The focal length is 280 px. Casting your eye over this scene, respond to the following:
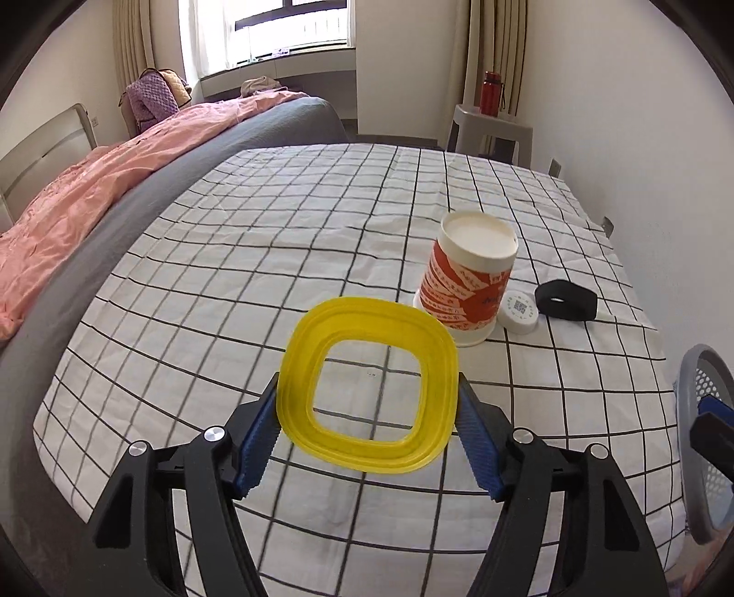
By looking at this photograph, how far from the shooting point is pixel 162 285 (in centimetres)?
25.1

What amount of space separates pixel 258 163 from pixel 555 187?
573 millimetres

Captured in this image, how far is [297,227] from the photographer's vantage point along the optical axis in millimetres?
303

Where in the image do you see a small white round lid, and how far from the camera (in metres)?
(520,312), 0.211 metres

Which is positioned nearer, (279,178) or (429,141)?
(279,178)

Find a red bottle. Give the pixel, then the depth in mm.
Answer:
(491, 91), 722 mm

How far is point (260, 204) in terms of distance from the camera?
347mm

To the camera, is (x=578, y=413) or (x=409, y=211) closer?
(x=578, y=413)

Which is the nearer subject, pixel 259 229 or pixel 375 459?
pixel 375 459

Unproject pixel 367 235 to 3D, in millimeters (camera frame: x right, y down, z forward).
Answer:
(-1, -82, 288)

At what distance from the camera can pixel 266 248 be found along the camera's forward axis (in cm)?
28.1

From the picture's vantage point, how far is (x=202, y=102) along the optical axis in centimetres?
164.5

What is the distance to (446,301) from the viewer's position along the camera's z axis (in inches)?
7.20

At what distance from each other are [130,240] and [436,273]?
0.412 m

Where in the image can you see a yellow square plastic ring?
(372, 383)

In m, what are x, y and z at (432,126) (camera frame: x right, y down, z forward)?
(0.443, -1.287, 1.602)

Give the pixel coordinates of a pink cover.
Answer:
(114, 183)

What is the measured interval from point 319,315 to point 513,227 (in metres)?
0.297

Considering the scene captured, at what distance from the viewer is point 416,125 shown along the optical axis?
1.616m

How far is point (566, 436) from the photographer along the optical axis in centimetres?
15.2

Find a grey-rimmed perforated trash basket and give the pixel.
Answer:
(694, 491)

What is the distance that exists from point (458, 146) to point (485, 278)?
0.962 metres
